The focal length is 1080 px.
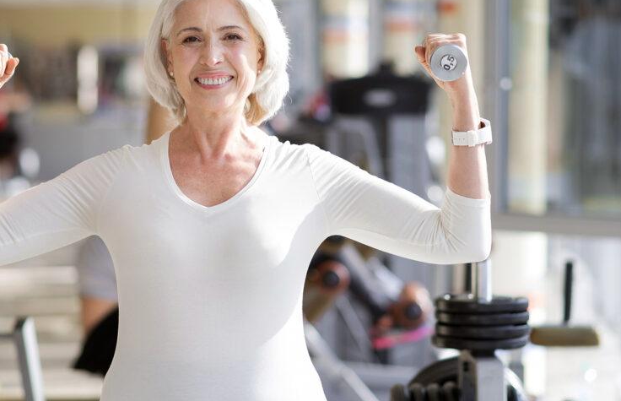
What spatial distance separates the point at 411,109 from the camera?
17.8ft

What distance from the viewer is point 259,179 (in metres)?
1.62

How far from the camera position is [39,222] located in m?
1.60

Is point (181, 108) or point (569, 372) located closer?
point (181, 108)

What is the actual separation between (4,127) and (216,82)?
14812 millimetres

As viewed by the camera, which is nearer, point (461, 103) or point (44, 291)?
point (461, 103)

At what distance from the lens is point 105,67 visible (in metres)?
23.5

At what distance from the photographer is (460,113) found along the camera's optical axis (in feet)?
5.21

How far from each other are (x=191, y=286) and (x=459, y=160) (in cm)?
43

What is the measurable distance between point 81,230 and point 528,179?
12.0ft

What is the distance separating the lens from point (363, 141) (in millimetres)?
5104

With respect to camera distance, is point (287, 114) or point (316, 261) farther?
point (287, 114)

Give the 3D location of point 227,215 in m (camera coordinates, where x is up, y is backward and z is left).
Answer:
(-0.02, -1.58, 0.12)

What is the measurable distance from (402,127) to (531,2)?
127 cm

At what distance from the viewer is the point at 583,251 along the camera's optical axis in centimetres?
809

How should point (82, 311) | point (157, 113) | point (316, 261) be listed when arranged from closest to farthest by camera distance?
1. point (157, 113)
2. point (82, 311)
3. point (316, 261)

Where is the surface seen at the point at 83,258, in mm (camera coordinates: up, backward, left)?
(-186, -3457, 725)

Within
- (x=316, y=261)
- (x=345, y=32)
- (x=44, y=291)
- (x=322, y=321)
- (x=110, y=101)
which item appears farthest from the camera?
(x=110, y=101)

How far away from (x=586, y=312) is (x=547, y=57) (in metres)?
3.07

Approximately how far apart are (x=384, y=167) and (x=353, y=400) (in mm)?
1205

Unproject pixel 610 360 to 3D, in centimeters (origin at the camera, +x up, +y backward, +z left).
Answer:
(-92, -627, -173)

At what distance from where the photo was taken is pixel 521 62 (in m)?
4.14

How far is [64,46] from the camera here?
23.7 m
